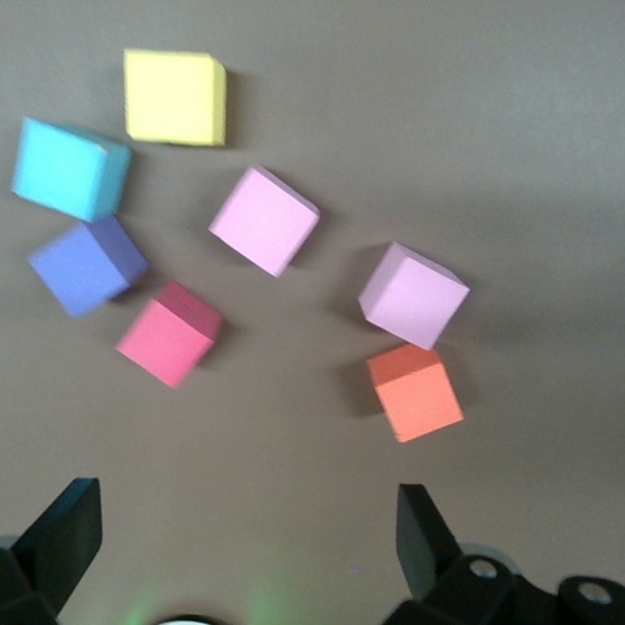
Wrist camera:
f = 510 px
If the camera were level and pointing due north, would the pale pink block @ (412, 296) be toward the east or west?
east
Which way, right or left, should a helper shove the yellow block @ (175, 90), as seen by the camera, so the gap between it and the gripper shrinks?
right
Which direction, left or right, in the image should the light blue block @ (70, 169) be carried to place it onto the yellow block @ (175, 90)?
right
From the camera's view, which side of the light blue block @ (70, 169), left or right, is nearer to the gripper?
right
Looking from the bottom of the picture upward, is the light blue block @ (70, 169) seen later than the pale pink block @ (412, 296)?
yes
